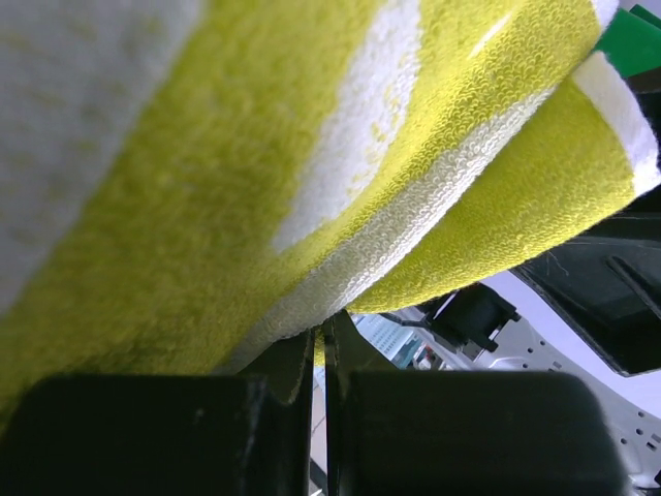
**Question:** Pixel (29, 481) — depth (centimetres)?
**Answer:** It's 2.9 centimetres away.

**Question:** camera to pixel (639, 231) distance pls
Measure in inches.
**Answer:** Its depth is about 4.6 inches.

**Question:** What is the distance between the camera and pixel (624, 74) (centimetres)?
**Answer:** Approximately 27.4 centimetres.

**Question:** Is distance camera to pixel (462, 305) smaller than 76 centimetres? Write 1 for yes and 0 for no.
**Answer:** 1

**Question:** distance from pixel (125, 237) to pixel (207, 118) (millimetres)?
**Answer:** ~24 millimetres

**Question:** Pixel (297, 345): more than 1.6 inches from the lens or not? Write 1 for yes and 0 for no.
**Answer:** 1

